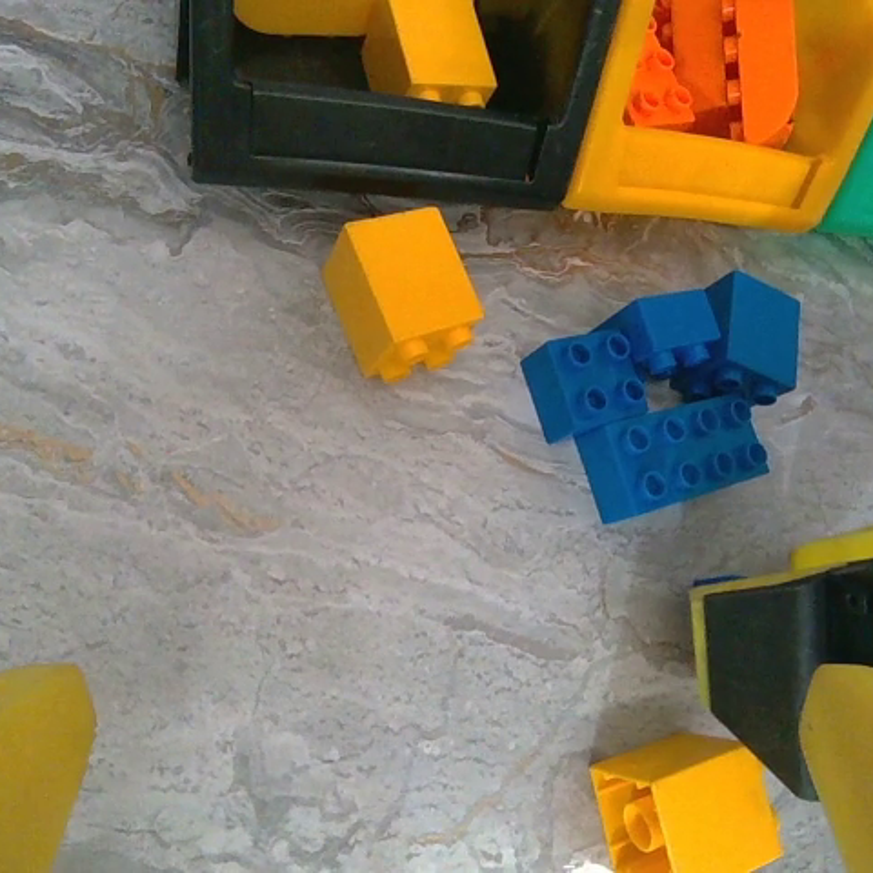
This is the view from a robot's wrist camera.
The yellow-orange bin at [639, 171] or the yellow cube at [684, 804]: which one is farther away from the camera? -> yellow-orange bin
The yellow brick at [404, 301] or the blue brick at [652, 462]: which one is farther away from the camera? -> blue brick
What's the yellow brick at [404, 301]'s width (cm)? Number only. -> 4.2
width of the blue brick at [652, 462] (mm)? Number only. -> 31
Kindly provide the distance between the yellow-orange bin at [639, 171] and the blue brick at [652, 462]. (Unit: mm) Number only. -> 100
